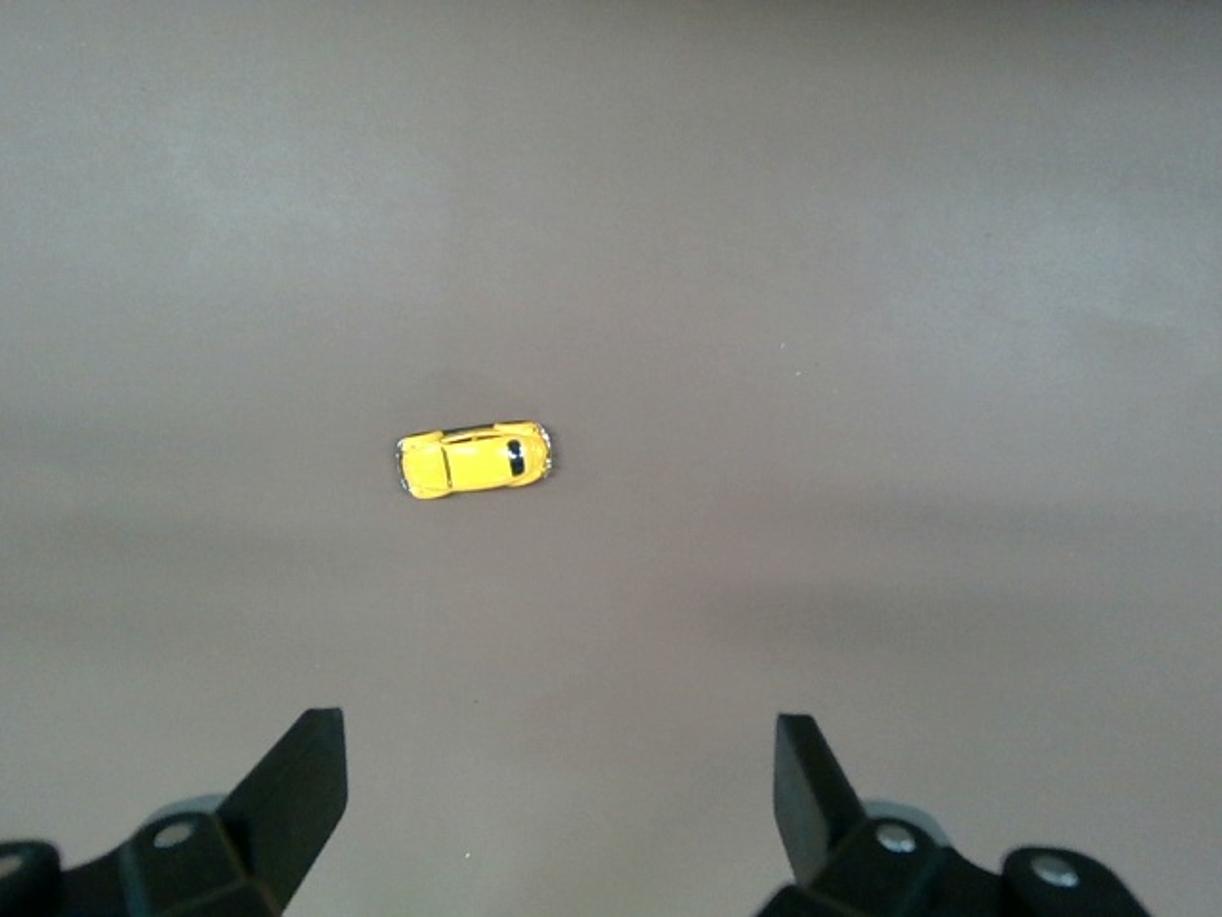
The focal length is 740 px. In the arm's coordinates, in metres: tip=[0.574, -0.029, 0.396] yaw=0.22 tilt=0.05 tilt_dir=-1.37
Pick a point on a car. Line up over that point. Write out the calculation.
Car: at (443, 463)
Spot straight below the gripper: (596, 454)
Offset right in the picture ≈ -0.108 m
Offset up in the picture ≈ -0.001 m
Picture right, in the arm's axes = (cos(yaw), sin(yaw)) = (cos(0.22), sin(0.22)) = (0.976, 0.218)
Picture up, in the arm's axes = (-sin(yaw), cos(yaw)) = (-0.218, 0.976)
Move = offset right × picture right + offset up × picture up = -0.108 × (0.976, 0.218) + (-0.001) × (-0.218, 0.976) = (-0.105, -0.025) m
New position = tip + move = (0.574, -0.029) + (-0.105, -0.025) = (0.469, -0.054) m
Length of the move = √((-0.105)² + (-0.025)²) = 0.108 m
Already lined up (within 0.02 m)? 0.108 ≥ 0.02, so no
